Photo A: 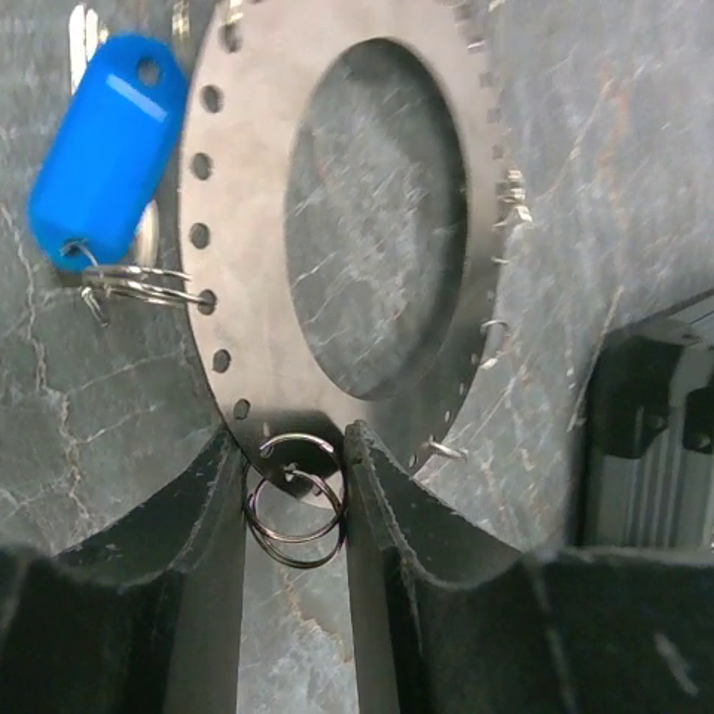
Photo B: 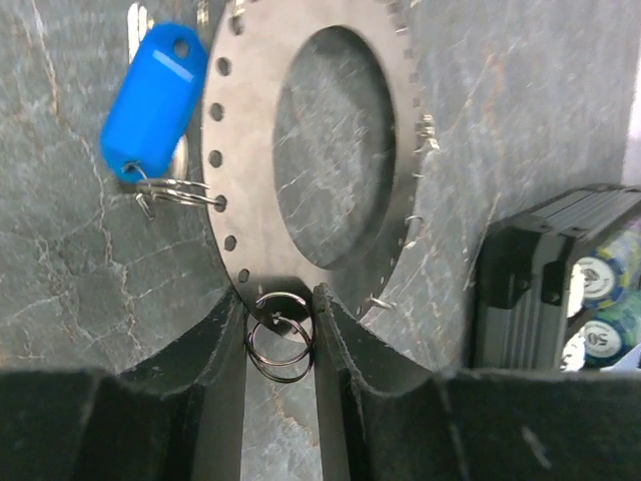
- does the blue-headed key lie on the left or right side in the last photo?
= left
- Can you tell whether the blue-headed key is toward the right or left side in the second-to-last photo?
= left
